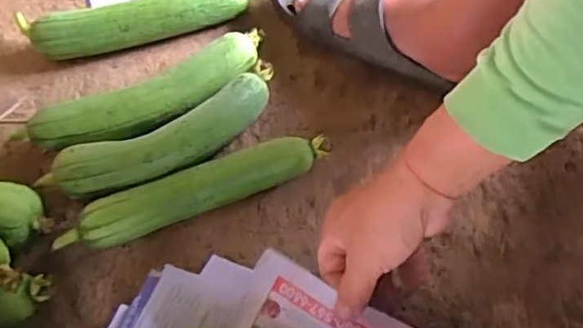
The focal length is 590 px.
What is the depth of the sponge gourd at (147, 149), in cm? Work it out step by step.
Edge pixels: (35, 186), (268, 87)
True size ≈ 24.2 cm
Size in the image = √((268 - 35)² + (186 - 87)²) = 253 px
Distance from the camera = focal length × true size / size in the image = 590 × 24.2 / 253 = 56.4 cm
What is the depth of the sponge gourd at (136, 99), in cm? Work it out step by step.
Edge pixels: (12, 139), (262, 37)
True size ≈ 26.6 cm
Size in the image = √((262 - 12)² + (139 - 37)²) = 270 px
Distance from the camera = focal length × true size / size in the image = 590 × 26.6 / 270 = 58.1 cm
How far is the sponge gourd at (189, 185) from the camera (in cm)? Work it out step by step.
Edge pixels: (53, 241), (322, 147)
True size ≈ 26.6 cm
Size in the image = √((322 - 53)² + (241 - 147)²) = 285 px
Distance from the camera = focal length × true size / size in the image = 590 × 26.6 / 285 = 55.1 cm
